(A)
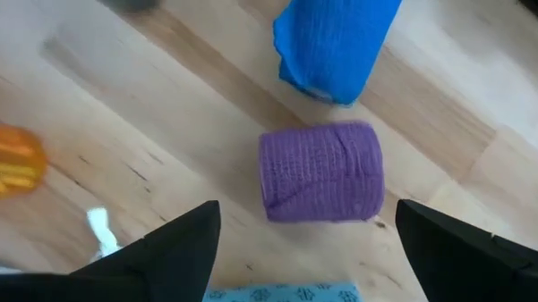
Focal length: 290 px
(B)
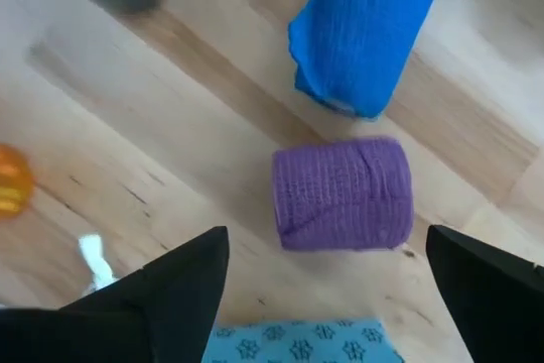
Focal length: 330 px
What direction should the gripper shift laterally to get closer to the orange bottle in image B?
left
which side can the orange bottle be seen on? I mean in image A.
left
